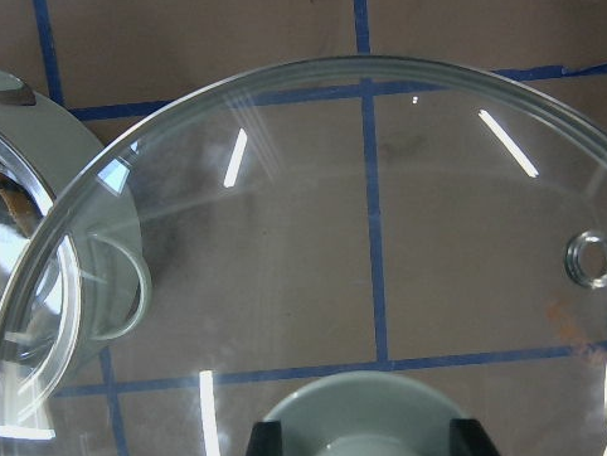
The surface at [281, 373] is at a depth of forty-six centimetres.
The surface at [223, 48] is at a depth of forty-five centimetres.
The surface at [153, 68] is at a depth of forty-six centimetres.
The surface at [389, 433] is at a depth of fifteen centimetres.
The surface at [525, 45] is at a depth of forty-four centimetres.
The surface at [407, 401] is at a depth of fifteen centimetres.
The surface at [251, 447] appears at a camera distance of fourteen centimetres.
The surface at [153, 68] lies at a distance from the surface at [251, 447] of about thirty-eight centimetres.
